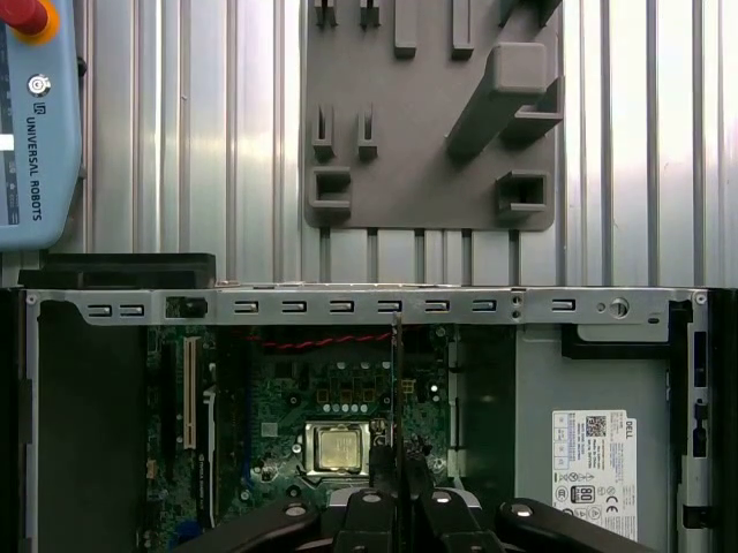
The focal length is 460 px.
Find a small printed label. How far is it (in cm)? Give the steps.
Pixel: (595, 460)
Edge pixels: (552, 475), (635, 475)
Apparent size = 635 - 552 = 83 px
Physical size ≈ 4.2 cm
Depth = focal length * physical size / apparent size = 460 * 4.2 / 83 = 23.3 cm
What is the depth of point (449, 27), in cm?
37.6
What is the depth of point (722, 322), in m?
0.213
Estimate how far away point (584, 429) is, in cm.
22.6
